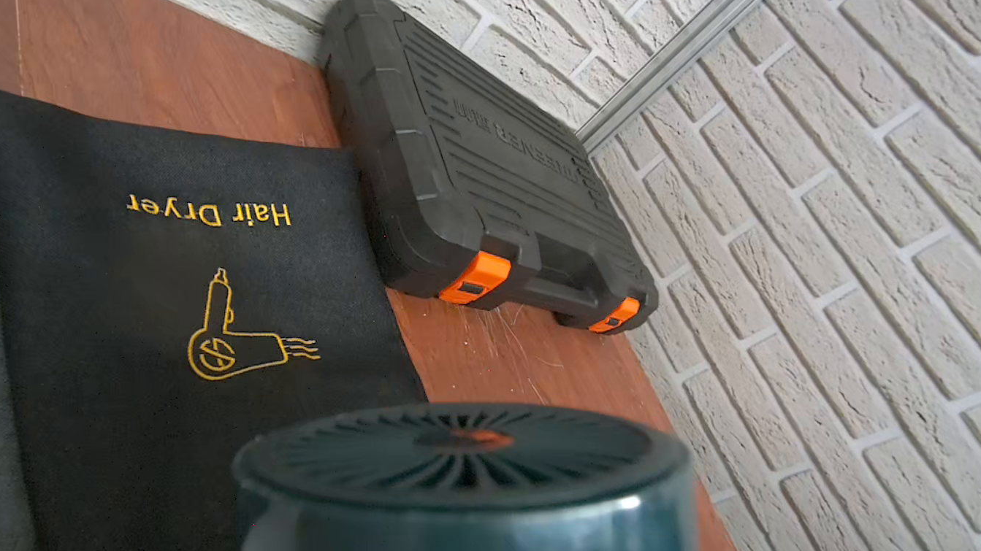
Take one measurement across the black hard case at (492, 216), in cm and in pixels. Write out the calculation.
True size ≈ 39.0 cm
Edge pixels: (331, 101), (641, 322)
Size in pixels = √((641 − 331)² + (322 − 101)²) = 381 px
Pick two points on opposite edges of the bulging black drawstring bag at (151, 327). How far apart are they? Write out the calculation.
True size ≈ 20.2 cm
Edge pixels: (5, 356), (380, 283)
Size in pixels = √((380 − 5)² + (356 − 283)²) = 382 px
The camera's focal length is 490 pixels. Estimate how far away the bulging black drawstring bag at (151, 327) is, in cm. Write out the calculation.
Distance from the camera = focal length × true size / size in pixels = 490 × 20.2 / 382 = 25.9 cm
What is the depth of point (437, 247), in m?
0.340
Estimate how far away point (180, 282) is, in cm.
25.9
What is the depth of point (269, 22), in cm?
44.7
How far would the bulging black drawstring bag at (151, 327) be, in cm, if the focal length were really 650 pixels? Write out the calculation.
Distance from the camera = focal length × true size / size in pixels = 650 × 20.2 / 382 = 34.4 cm
